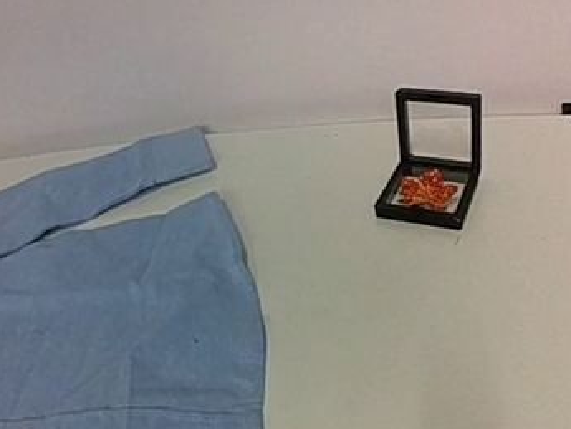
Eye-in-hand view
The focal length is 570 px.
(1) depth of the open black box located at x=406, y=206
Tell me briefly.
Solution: Approximately 427 millimeters.
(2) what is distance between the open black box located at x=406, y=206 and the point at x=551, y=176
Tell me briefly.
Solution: About 139 millimeters apart.
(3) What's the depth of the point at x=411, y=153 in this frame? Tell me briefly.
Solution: That's 487 millimeters.
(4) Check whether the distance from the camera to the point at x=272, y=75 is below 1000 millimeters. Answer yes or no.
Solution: yes
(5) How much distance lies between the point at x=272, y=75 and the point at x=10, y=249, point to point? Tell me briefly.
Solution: About 318 millimeters.
